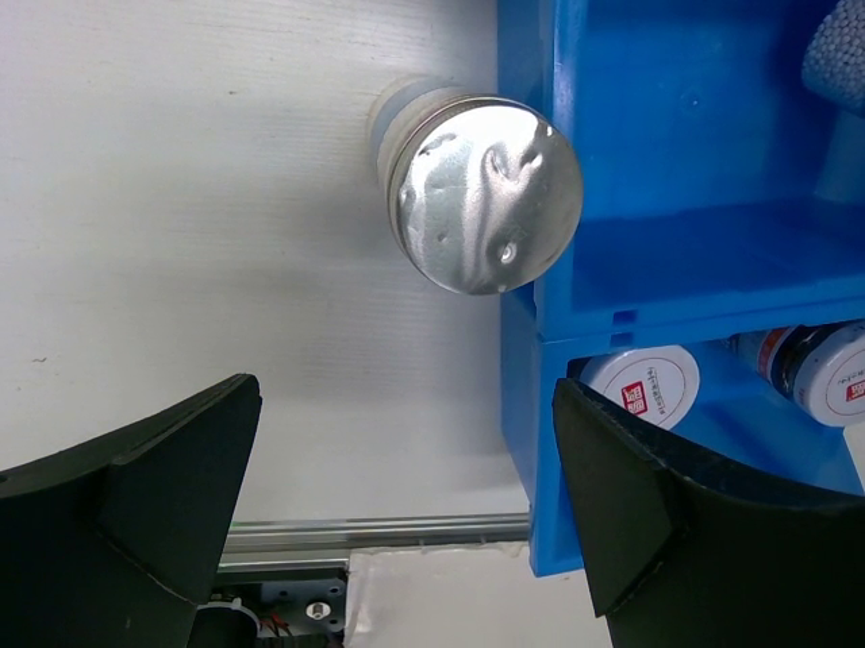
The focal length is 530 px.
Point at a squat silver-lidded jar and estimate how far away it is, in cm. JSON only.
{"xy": [479, 178], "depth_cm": 15.6}
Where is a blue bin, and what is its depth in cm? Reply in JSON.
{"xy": [722, 228], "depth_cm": 29.4}
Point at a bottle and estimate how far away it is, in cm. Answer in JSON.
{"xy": [653, 384], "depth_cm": 26.0}
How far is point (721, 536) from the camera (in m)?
0.065
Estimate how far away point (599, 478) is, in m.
0.111
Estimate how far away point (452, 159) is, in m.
0.152
